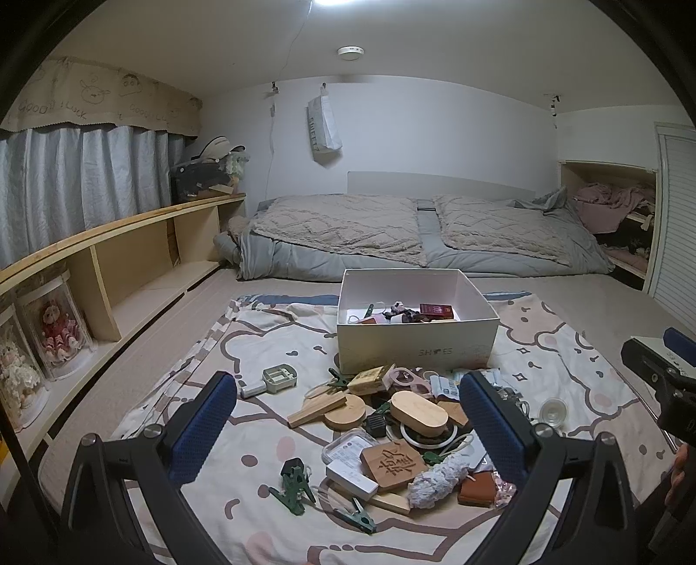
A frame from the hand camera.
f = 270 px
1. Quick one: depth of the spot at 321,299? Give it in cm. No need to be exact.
Its depth is about 77 cm.
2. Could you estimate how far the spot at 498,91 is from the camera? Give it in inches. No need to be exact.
The depth is 39 in.
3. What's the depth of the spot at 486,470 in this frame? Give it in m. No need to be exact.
Its depth is about 0.26 m.
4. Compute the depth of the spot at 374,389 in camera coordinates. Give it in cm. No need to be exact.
Around 41 cm.
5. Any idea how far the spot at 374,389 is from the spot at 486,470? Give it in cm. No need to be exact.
I get 22 cm.
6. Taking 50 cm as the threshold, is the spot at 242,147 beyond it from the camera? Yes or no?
yes
